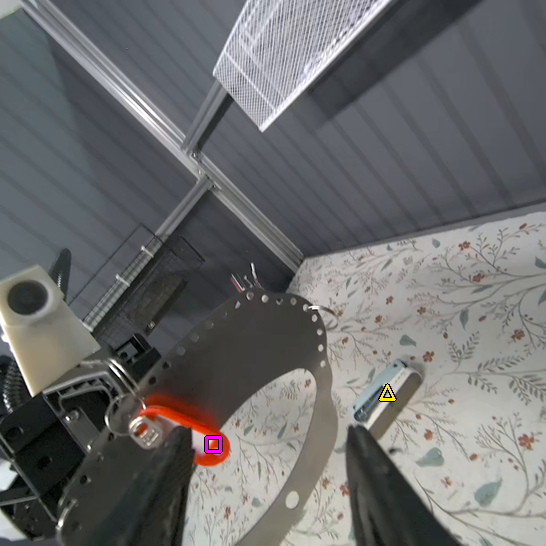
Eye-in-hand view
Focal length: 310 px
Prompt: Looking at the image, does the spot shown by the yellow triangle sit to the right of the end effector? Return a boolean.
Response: true

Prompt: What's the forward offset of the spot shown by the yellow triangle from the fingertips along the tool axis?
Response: Still 9.1 in.

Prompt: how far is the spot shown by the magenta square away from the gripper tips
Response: 2.6 in from the fingertips.

